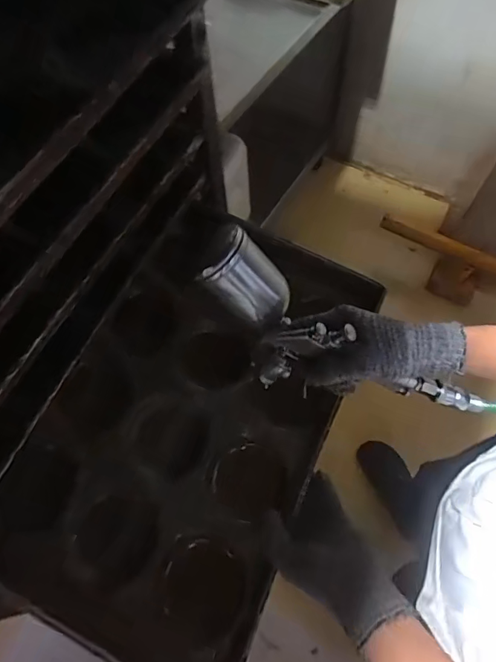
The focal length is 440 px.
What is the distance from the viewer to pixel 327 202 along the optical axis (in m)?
1.816

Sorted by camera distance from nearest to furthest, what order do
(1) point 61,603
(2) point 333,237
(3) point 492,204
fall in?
(1) point 61,603, (3) point 492,204, (2) point 333,237

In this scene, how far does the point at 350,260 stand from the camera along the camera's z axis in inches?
71.61

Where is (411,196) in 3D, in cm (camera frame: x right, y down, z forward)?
(69.8, -58.3, 178.8)

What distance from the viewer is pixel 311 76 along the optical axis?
6.103 feet

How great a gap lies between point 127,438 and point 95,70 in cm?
42.7

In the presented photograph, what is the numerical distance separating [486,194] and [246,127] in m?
1.384

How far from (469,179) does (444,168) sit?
65.5cm

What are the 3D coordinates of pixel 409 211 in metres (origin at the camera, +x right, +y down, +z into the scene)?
(0.675, -0.506, 1.752)

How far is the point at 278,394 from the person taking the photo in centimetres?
60.5

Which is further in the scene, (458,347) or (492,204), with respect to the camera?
(492,204)

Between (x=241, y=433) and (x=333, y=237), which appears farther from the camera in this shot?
(x=333, y=237)

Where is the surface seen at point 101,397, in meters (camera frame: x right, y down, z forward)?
(-0.186, 0.078, 0.592)

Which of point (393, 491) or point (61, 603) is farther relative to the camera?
point (393, 491)

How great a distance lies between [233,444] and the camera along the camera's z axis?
601mm

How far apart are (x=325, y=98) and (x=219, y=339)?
182.5 cm

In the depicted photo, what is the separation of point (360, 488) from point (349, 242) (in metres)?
0.955

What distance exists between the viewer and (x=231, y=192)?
1.454 meters

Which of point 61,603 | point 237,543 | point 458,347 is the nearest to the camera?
point 458,347

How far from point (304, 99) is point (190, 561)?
6.701 feet

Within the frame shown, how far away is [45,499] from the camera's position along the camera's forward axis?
1.774ft

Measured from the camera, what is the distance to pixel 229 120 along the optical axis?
933 millimetres

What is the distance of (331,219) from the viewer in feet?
5.999
